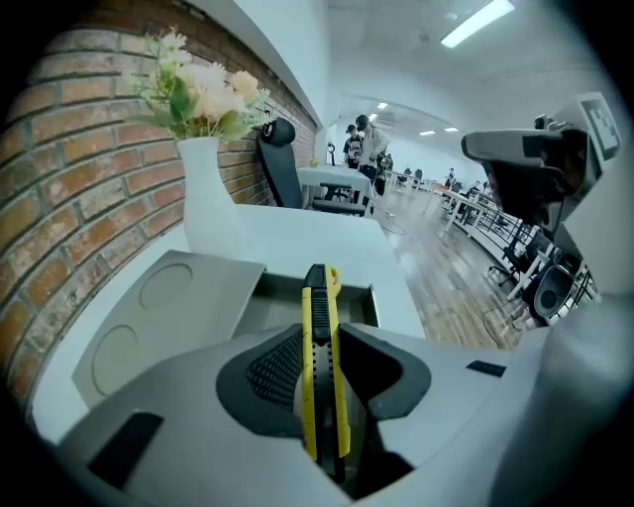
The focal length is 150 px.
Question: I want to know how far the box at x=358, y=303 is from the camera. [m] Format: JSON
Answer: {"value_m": 0.20}

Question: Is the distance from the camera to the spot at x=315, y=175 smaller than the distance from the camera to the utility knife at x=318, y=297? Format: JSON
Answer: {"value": false}

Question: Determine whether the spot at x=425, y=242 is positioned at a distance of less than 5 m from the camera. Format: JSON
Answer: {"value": true}

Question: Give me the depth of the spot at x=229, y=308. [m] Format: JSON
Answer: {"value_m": 0.13}

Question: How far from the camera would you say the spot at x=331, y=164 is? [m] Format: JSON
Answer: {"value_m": 2.58}

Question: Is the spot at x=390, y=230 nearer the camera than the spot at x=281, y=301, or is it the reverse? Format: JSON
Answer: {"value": "spot at x=281, y=301"}

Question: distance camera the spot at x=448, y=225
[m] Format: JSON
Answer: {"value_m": 2.34}

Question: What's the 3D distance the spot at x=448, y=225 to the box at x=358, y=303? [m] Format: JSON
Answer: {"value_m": 3.33}

